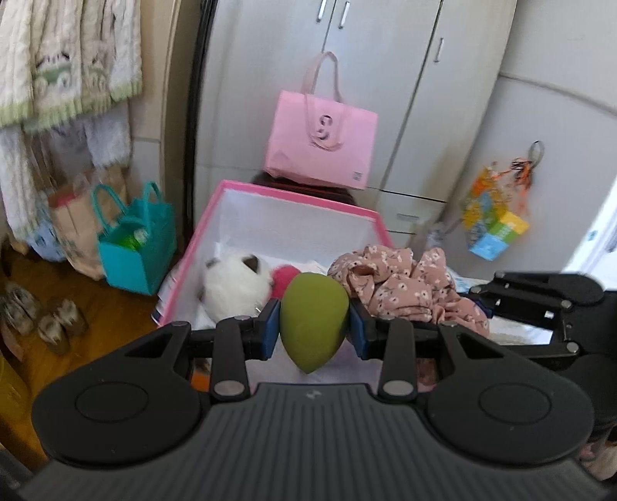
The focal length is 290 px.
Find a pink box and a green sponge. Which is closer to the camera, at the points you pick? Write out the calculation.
Pink box: pixel (231, 215), depth ≈ 36.0 cm
Green sponge: pixel (313, 319), depth ≈ 13.4 cm
Compare the depths: 13.4 < 36.0
Closer to the camera: green sponge
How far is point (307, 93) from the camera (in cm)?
79.2
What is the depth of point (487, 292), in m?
0.169
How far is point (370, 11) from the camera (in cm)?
68.2
